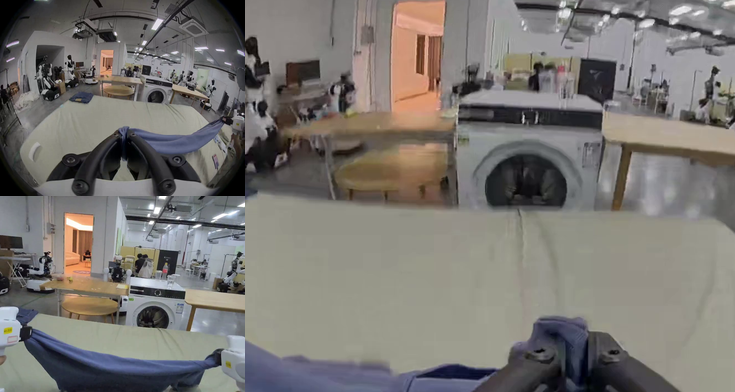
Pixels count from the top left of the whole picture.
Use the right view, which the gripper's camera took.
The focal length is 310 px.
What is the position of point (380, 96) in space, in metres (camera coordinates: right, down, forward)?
(-2.341, -2.008, 6.187)

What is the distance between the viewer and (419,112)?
169.3cm

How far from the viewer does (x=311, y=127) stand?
1524mm

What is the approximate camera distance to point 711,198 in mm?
2434

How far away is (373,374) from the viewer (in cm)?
39.0

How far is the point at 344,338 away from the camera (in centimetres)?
46.3

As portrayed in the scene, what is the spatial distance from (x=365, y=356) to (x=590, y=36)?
8.289m

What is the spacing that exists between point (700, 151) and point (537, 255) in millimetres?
869

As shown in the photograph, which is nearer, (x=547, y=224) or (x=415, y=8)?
(x=547, y=224)

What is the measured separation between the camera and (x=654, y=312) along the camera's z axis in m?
0.476

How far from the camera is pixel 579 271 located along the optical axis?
0.616 m

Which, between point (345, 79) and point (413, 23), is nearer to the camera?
point (345, 79)

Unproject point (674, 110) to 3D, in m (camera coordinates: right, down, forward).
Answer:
(4.297, -2.116, 6.365)

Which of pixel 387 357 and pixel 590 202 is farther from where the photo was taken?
pixel 590 202

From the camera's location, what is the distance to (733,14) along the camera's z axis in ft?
18.665

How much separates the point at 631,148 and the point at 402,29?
6847 mm

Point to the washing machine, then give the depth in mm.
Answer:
(529, 150), 1226 mm

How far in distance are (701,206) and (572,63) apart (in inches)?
227.67
